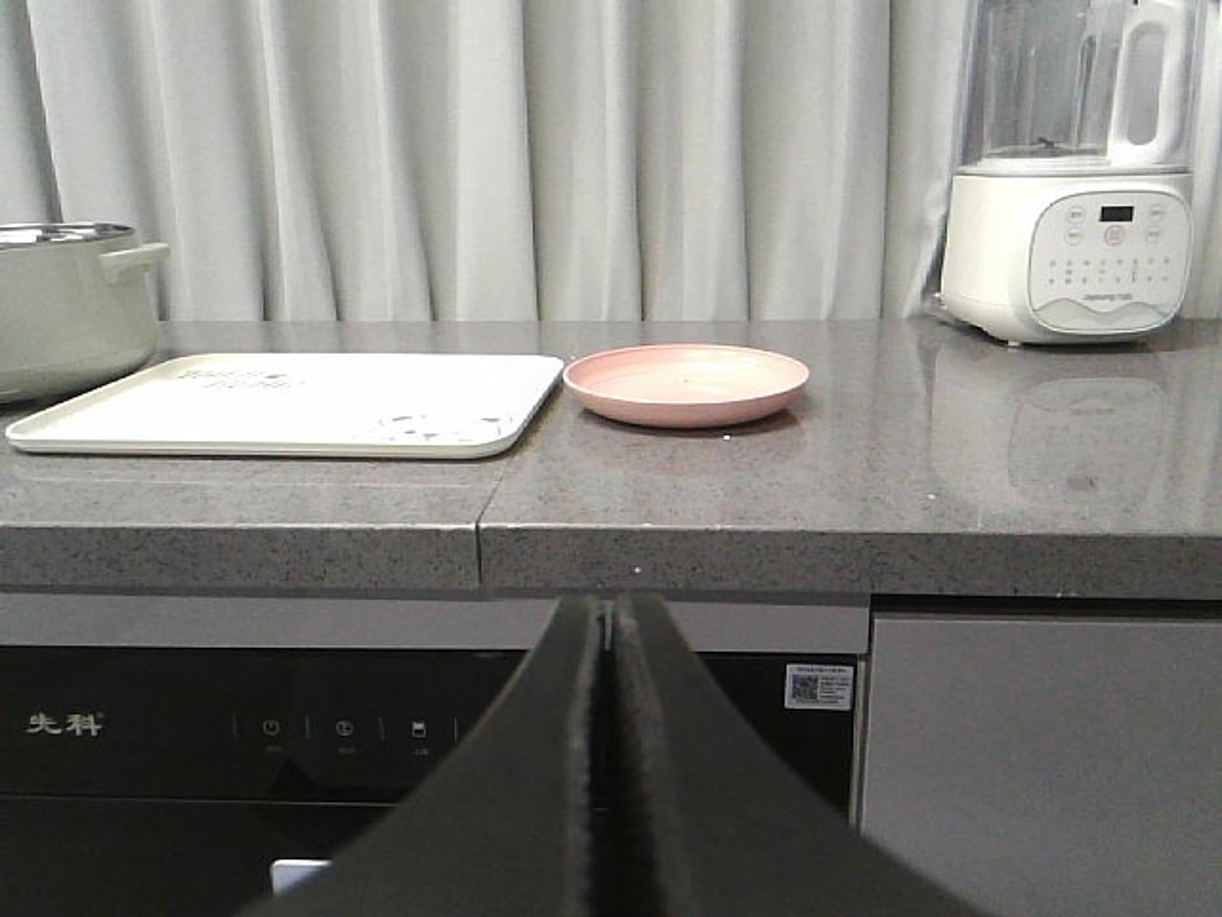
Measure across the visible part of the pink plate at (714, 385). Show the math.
Actual size ≈ 17.9 cm
Opposite edges: (568, 385), (800, 385)
Size in pixels = 800 − 568 = 232 px
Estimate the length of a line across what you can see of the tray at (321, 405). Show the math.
Actual size ≈ 37.7 cm
Opposite edges: (56, 405), (539, 405)
Size in pixels = 539 − 56 = 483 px
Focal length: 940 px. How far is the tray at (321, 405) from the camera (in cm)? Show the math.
Distance = focal length × actual size ÷ size in pixels = 940 × 37.7 ÷ 483 = 73.4 cm
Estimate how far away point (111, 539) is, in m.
0.556
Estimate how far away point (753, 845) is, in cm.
6.8
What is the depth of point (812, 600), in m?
0.542
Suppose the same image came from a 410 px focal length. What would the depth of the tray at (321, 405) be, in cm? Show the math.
Distance = focal length × actual size ÷ size in pixels = 410 × 37.7 ÷ 483 = 32.0 cm
